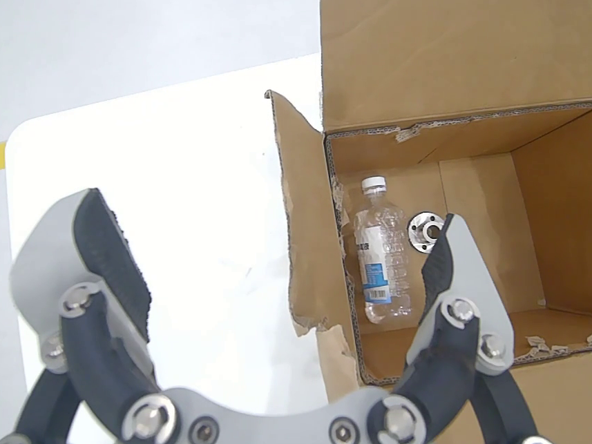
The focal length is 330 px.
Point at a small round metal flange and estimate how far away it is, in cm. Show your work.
Position in the image: (426, 232)
Edges: (415, 249), (430, 212)
Span in the image = sqrt((430 - 415)^2 + (249 - 212)^2) = 40 px
Actual span ≈ 5.7 cm
Distance from the camera = focal length * actual span / span in the image = 330 * 5.7 / 40 = 47.0 cm
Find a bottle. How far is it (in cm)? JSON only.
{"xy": [382, 262], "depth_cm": 40.8}
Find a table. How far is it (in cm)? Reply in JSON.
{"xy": [139, 157], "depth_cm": 49.1}
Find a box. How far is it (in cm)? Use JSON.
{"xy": [566, 206], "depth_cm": 38.5}
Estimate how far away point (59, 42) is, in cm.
121.6
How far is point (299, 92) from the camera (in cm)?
50.3
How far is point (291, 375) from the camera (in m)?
0.44
